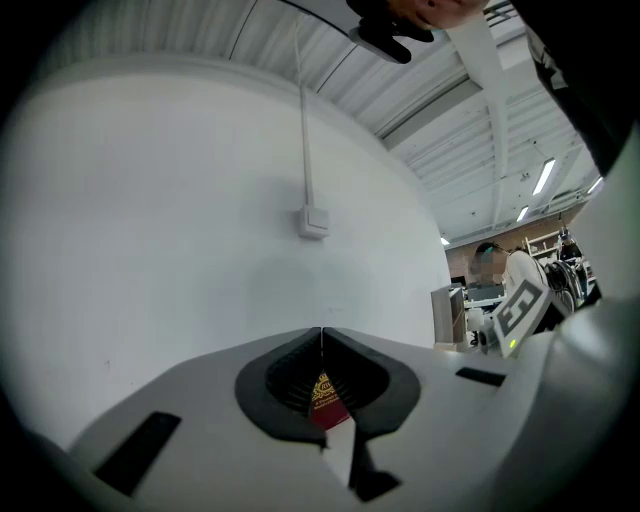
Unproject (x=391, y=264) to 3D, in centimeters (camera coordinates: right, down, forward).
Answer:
(34.3, 4.8, 68.5)

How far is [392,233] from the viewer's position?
771mm

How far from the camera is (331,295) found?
0.44 meters

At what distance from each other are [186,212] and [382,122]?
5.421ft

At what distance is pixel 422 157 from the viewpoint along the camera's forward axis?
1429mm

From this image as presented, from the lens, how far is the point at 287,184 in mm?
446

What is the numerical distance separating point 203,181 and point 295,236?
0.930 feet

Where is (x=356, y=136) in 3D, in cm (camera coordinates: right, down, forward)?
(25.8, -84.1, 89.9)

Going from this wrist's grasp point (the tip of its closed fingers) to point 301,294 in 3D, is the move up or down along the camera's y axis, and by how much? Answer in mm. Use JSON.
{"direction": "down", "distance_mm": 51}

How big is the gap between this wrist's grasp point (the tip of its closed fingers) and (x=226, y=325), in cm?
27.1

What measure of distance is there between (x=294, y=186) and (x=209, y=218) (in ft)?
0.90

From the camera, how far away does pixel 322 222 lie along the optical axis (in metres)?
0.43

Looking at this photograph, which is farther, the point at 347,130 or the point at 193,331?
the point at 347,130

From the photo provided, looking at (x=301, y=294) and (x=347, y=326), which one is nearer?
(x=301, y=294)

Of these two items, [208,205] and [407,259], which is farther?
[407,259]

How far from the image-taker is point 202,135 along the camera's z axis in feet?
1.01

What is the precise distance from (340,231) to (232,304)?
40.3 cm

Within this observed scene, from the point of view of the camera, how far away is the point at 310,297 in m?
0.40

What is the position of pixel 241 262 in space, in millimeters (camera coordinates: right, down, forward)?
(-177, 18, 318)

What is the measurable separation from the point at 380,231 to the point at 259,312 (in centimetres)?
62.5

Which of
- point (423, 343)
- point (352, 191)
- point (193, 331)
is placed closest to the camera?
point (193, 331)

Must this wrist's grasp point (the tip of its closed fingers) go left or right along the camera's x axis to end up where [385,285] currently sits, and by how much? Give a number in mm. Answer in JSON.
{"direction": "right", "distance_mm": 273}

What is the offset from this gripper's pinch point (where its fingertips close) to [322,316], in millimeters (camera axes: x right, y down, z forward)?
(-2, 119, 292)

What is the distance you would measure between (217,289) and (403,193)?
135.5 cm

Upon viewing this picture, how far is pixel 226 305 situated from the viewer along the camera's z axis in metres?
0.28

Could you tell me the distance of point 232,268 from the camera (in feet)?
1.00

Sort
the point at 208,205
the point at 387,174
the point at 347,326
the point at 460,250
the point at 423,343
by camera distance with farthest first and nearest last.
the point at 460,250
the point at 387,174
the point at 423,343
the point at 347,326
the point at 208,205
